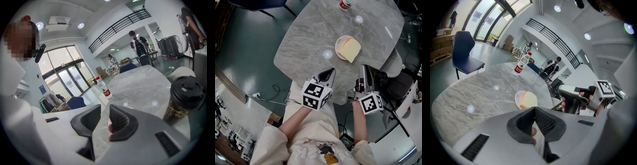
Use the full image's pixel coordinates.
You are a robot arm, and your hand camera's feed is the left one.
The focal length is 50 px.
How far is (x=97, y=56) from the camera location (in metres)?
5.065

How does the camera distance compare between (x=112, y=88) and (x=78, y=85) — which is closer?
(x=112, y=88)

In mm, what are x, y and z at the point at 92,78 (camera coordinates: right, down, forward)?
(-1107, -251, 4431)

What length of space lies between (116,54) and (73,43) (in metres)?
4.803

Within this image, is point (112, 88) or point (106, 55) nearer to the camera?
point (112, 88)

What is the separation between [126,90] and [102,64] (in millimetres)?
5399

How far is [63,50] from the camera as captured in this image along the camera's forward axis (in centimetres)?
291.6

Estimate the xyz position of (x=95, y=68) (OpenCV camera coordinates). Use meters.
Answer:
(-0.923, -1.242, 4.502)

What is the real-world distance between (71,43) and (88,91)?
4.587m

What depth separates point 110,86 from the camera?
66.5 cm

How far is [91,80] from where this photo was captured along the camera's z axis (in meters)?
4.017

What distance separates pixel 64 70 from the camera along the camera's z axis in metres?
2.896

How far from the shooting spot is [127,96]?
1.123 ft

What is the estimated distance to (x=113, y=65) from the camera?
287.6 centimetres

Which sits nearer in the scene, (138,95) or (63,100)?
(138,95)

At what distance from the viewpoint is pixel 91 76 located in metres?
4.361

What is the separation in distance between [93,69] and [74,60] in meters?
1.818
